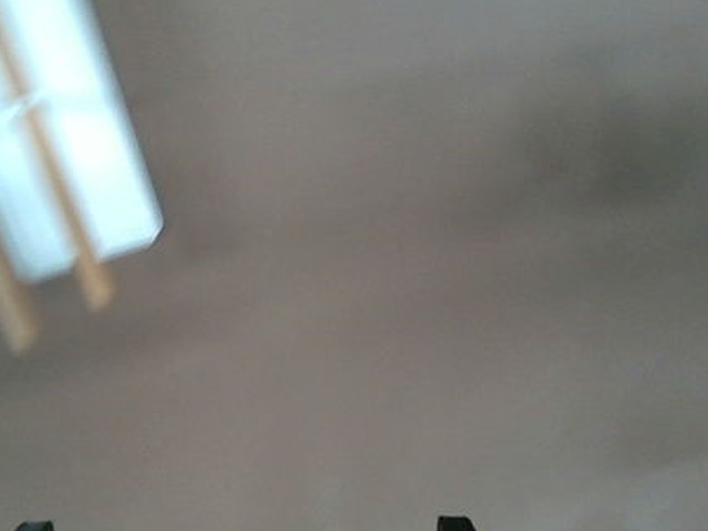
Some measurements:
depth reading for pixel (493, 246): 53 cm.
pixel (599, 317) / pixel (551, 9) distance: 26 cm.
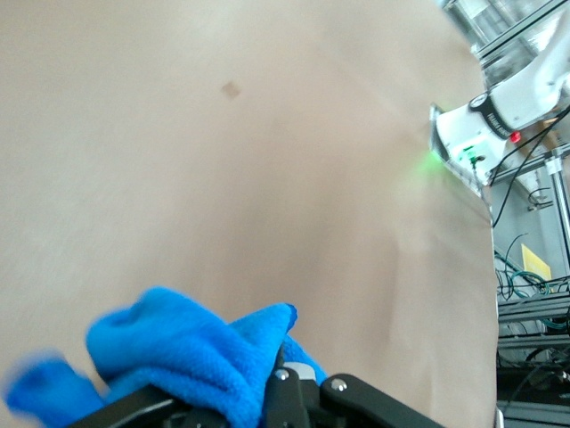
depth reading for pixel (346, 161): 65 cm.
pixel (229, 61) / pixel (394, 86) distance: 48 cm.
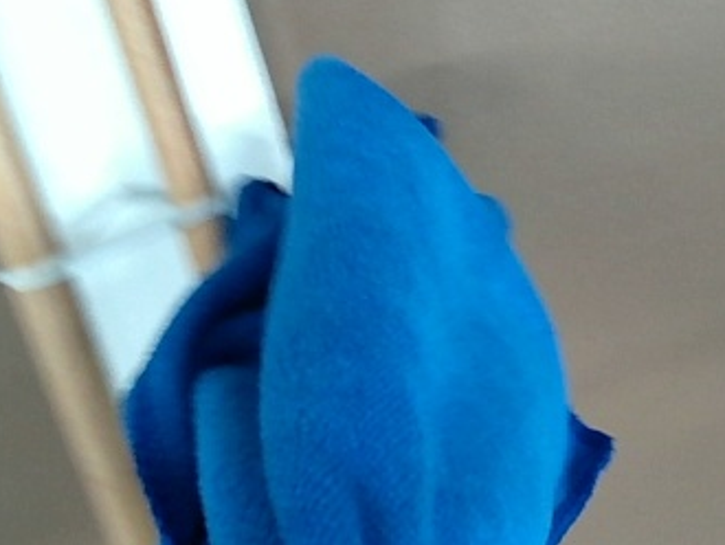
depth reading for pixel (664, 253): 39 cm.
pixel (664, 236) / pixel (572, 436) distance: 25 cm.
